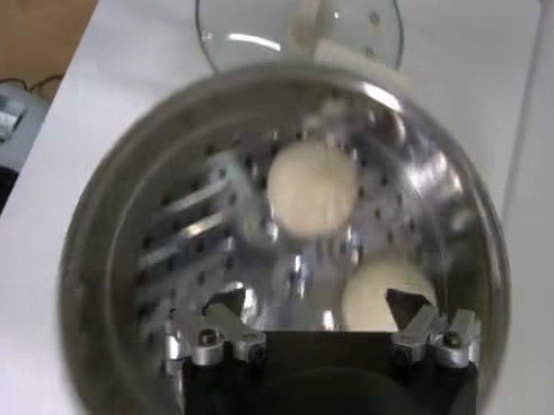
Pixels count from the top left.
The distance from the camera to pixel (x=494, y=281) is 257 mm.
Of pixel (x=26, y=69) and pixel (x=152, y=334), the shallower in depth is pixel (x=152, y=334).
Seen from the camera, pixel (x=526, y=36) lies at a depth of 564 mm.
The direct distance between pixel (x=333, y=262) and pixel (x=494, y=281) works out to 123 mm.
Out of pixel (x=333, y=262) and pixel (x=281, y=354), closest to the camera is pixel (x=281, y=354).
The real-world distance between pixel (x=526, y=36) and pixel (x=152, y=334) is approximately 668 mm.
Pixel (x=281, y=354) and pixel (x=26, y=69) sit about 1367 mm from each other.
